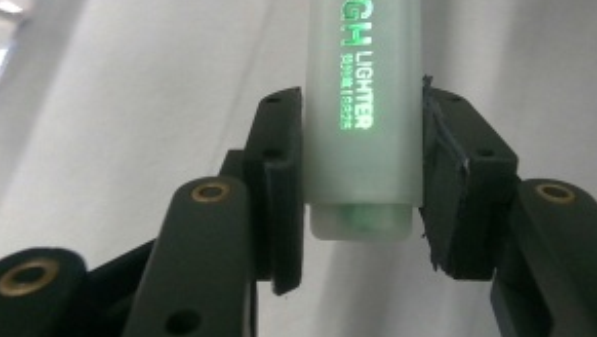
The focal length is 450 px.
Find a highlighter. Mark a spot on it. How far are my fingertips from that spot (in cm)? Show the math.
Where the fingertips would meet: at (348, 149), depth ≈ 10.8 cm
Highlighter: at (364, 77), depth ≈ 8.3 cm
Forward = object depth - fingertip depth = 8.3 - 10.8 = -2.5 cm
Right of the fingertips ≈ 0.2 cm
Down from the fingertips ≈ -1.2 cm
Straight-line distance = √(forward² + right² + down²) = √((-2.5)² + 0.2² + (-1.2)²) = 2.8 cm
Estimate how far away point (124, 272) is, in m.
0.071
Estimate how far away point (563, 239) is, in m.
0.064
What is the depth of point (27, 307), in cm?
5.4
